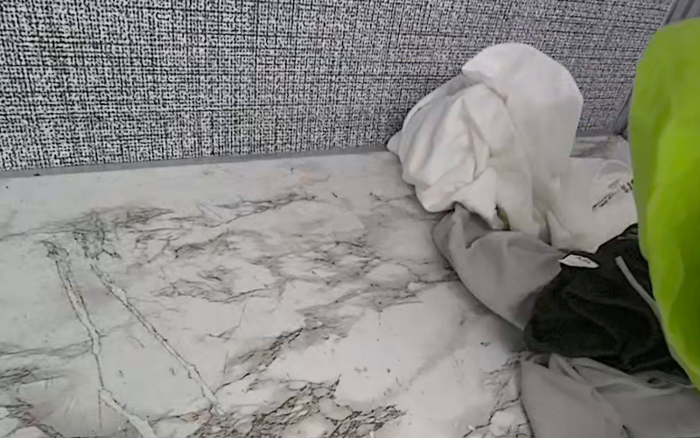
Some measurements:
- Locate the black garment and estimate the distance from the camera (cm).
- (592, 316), 43 centimetres
